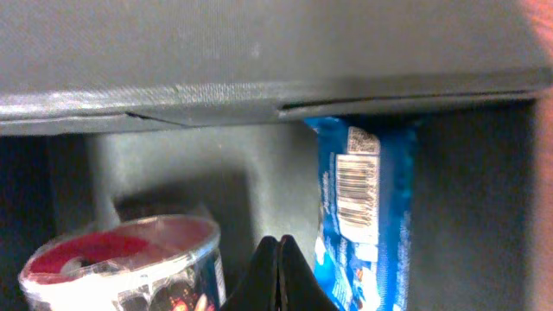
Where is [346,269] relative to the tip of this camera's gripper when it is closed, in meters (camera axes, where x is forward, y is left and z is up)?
(0.028, -0.032, -0.016)

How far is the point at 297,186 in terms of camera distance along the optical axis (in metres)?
0.16

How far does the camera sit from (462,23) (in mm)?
78

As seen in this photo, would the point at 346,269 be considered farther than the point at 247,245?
No

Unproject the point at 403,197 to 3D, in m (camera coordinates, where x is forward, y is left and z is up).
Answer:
(0.114, -0.053, -0.018)

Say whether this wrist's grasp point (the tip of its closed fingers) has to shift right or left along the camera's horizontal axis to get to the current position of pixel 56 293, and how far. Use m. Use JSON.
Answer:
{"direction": "left", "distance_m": 0.067}

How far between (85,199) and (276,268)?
127mm

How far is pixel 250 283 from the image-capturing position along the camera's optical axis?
6.4 centimetres

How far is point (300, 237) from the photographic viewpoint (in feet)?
0.52

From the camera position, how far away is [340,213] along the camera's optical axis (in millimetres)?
122

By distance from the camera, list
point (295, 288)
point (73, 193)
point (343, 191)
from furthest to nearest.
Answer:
point (73, 193) > point (343, 191) > point (295, 288)

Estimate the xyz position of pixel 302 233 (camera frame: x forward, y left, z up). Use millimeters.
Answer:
(158, -16, -45)

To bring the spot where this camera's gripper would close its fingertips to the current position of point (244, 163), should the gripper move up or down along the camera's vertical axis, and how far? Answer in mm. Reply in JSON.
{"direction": "up", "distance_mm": 30}

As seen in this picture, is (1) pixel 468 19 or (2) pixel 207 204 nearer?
(1) pixel 468 19

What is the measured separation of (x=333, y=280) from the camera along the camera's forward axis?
0.439 feet

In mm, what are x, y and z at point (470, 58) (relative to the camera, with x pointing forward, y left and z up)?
(76, -54, 26)

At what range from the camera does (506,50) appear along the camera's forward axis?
0.251ft

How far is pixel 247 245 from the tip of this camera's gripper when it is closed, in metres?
0.07

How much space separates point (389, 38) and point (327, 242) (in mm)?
95

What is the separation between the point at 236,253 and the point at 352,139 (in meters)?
0.09

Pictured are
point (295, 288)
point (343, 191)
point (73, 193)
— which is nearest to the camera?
point (295, 288)

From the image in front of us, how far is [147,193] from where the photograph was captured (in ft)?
0.49

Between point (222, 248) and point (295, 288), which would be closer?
point (295, 288)

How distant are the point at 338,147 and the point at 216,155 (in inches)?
2.62

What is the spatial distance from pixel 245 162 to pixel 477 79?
108mm

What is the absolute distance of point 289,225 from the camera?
157 mm
